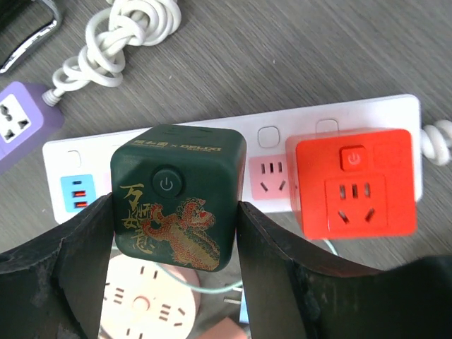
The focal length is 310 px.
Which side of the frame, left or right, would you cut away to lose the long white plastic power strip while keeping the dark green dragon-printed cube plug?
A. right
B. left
B

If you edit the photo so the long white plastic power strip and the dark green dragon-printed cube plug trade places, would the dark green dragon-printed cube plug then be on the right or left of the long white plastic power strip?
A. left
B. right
A

